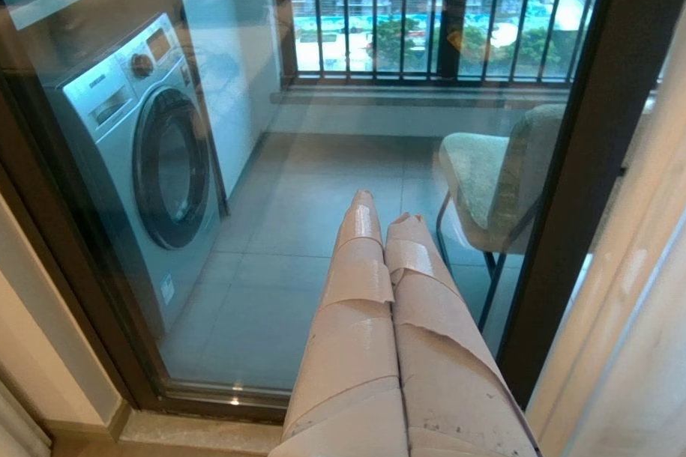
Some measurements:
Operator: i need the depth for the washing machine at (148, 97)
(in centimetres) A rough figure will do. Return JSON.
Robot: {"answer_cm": 76}
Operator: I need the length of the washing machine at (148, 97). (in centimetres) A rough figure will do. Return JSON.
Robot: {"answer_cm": 46}
